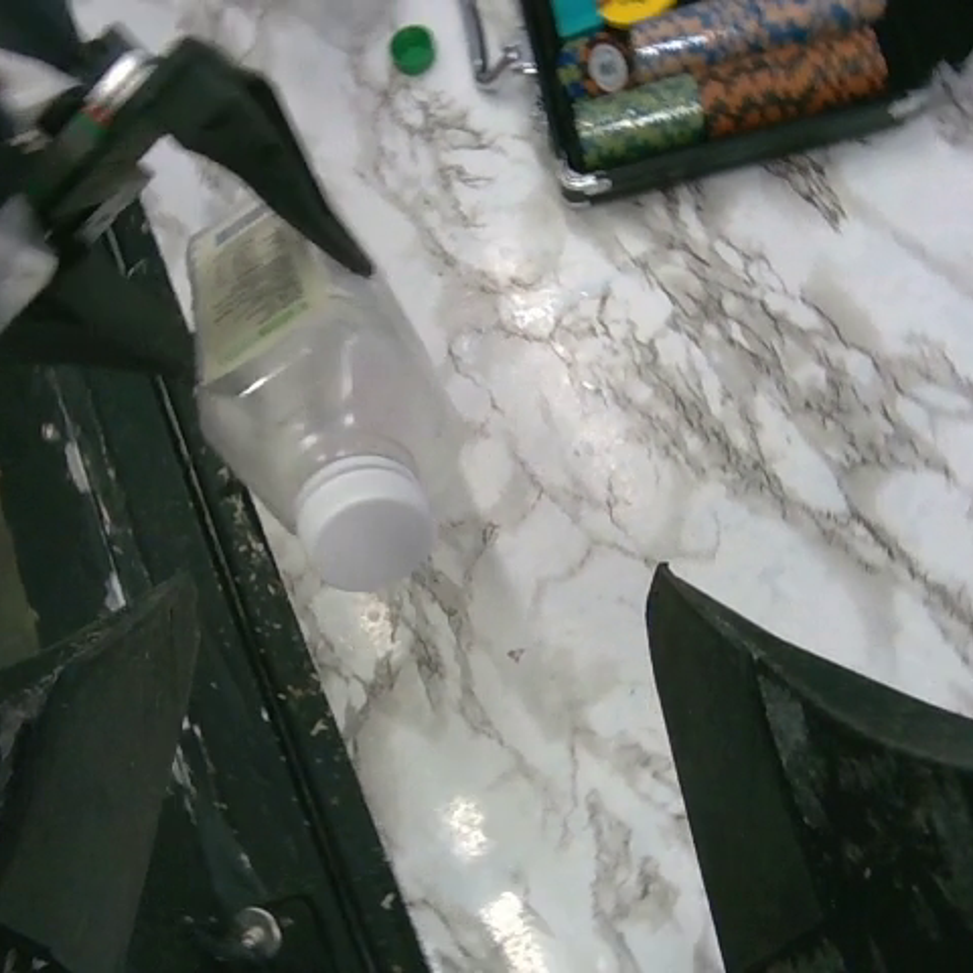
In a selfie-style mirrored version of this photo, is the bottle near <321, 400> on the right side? Yes.
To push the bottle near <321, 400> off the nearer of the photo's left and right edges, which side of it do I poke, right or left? Right.
